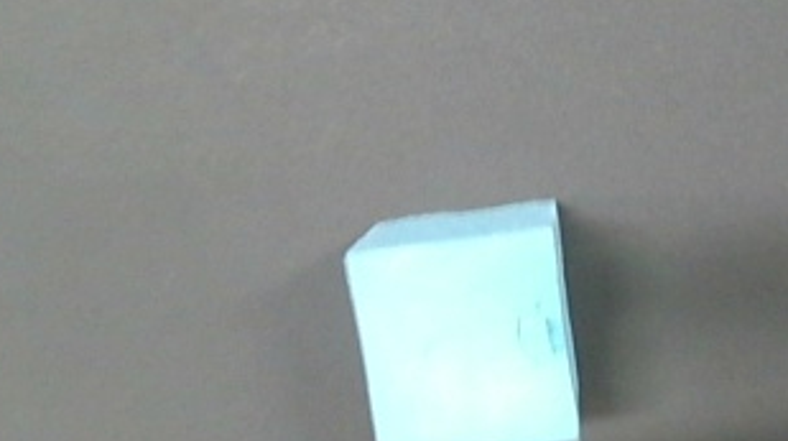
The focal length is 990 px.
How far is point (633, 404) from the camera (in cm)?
33.3
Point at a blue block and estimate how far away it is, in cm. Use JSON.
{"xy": [457, 291], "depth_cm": 23.9}
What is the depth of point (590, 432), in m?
0.337
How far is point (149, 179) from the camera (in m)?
0.318
